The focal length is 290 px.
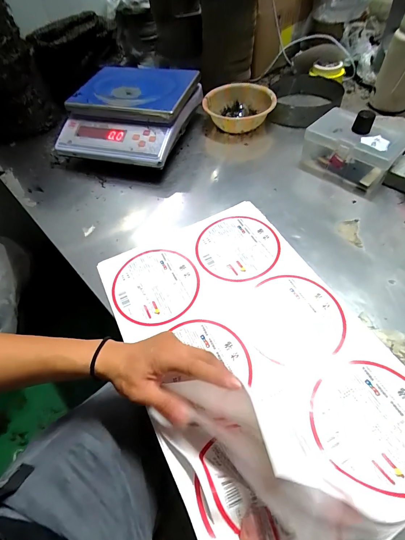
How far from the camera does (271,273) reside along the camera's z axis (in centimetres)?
48.0

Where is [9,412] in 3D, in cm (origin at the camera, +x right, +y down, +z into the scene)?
(-65.6, 48.5, 98.8)

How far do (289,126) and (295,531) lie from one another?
0.790 meters

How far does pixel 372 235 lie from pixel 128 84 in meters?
0.673

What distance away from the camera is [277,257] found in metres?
0.502

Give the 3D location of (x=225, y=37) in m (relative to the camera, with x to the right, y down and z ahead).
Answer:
(0.058, -0.586, 0.732)

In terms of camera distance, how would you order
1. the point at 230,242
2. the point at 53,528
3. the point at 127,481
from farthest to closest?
the point at 230,242 → the point at 127,481 → the point at 53,528

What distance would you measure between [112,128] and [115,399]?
0.591m

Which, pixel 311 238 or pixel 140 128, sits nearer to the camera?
pixel 311 238

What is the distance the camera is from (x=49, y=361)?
1.146 ft

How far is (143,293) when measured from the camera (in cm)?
48.2

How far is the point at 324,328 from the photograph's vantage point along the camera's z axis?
0.423m

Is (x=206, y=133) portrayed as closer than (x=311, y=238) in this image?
No

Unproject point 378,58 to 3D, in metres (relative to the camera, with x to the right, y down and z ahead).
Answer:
(0.487, -0.584, 0.805)

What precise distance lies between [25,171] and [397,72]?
3.106 feet

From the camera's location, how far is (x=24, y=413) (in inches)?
39.23

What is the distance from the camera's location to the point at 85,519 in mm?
316

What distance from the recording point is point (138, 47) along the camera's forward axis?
1099 millimetres

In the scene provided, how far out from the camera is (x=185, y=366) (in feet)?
1.009

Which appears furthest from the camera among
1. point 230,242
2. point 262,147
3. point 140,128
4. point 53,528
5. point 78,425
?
point 262,147

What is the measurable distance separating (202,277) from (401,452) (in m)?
0.341

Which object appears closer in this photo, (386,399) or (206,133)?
(386,399)

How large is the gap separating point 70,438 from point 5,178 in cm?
64.3
